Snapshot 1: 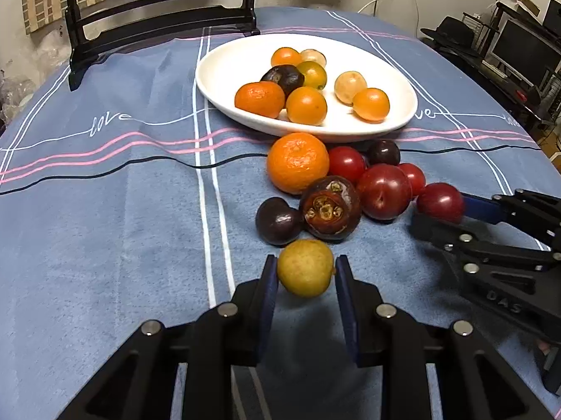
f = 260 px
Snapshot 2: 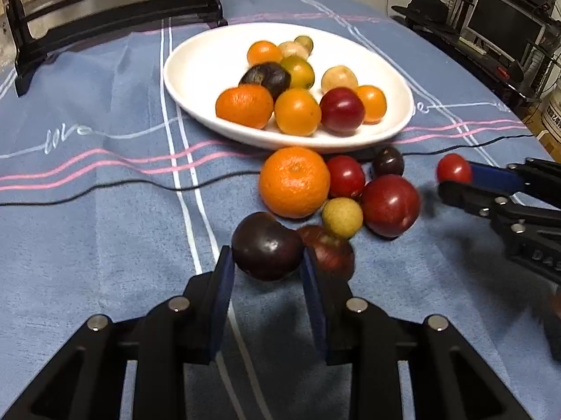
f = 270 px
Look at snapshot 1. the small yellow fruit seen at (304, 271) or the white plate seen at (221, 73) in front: small yellow fruit
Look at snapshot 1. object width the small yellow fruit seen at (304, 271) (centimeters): 2.5
